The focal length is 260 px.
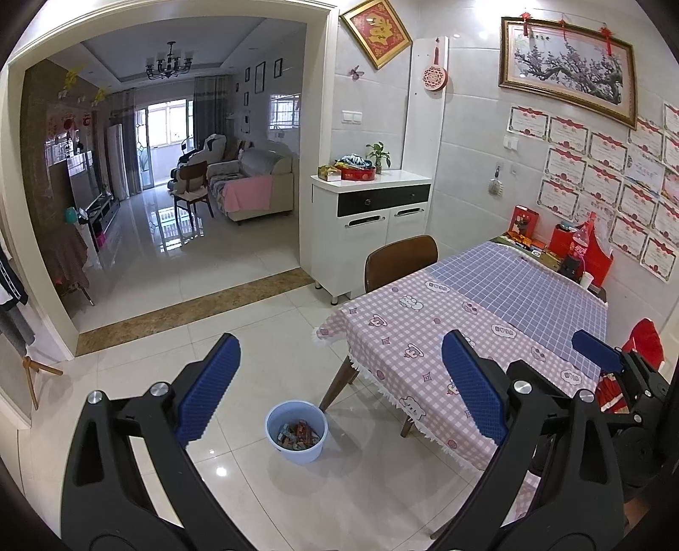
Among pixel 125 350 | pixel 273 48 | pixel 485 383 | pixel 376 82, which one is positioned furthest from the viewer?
pixel 273 48

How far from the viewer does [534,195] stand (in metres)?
1.246

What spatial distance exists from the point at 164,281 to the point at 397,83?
250.7 centimetres

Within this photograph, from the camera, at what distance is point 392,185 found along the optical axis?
1.640 meters

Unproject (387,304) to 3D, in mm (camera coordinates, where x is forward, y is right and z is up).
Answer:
(797, 143, -132)

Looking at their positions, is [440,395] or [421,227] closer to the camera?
[440,395]

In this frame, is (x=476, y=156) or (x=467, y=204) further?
(x=467, y=204)

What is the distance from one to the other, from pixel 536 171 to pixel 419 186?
864 millimetres

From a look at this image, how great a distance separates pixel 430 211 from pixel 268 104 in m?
2.817

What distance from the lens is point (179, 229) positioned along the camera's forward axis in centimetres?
283.1

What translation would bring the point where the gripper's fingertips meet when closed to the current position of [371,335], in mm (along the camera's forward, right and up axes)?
(547, 80, -162)

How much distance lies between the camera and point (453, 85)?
142.8 cm

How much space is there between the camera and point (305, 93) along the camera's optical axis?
1.516m

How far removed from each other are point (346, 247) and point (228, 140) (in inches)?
190.59

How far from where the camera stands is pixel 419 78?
5.200 ft

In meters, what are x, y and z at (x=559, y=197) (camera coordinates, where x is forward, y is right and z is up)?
(1.108, 1.278, 0.374)

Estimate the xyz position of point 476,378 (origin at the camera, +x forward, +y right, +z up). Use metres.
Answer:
(0.084, 0.052, -0.045)

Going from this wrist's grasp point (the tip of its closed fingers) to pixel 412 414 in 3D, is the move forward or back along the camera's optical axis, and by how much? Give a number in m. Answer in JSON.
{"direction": "forward", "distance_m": 0.418}

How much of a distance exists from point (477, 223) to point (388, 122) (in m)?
0.994

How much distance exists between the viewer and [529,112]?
108.5 centimetres

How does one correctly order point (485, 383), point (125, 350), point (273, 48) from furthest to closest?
point (273, 48), point (125, 350), point (485, 383)

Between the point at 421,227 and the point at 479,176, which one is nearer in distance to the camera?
the point at 479,176

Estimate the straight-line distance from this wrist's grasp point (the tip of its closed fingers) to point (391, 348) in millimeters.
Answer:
561

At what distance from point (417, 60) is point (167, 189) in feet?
16.577

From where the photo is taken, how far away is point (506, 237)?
1.292 meters

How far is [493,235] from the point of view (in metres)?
1.562

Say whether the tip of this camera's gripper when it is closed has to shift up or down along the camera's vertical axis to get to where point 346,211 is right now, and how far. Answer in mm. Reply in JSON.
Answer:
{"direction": "up", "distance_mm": 326}
